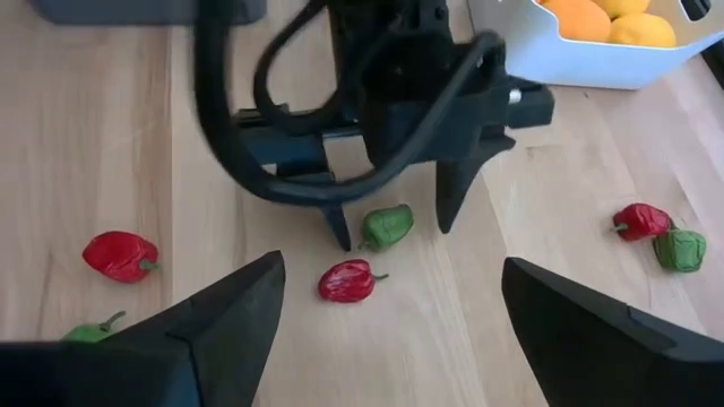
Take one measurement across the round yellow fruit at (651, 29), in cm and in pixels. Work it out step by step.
Physical size ≈ 5.2 cm
Endpoints: (611, 26), (674, 32)
Size in pixels = √((674 − 611)² + (32 − 26)²) = 63 px
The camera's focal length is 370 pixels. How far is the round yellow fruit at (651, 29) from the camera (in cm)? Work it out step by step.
Depth = focal length × physical size / size in pixels = 370 × 5.2 / 63 = 30.5 cm
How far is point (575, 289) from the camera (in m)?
0.082
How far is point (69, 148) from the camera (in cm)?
25.2
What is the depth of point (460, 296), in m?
0.257
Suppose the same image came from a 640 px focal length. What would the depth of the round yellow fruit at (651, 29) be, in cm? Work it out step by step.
Depth = focal length × physical size / size in pixels = 640 × 5.2 / 63 = 52.8 cm
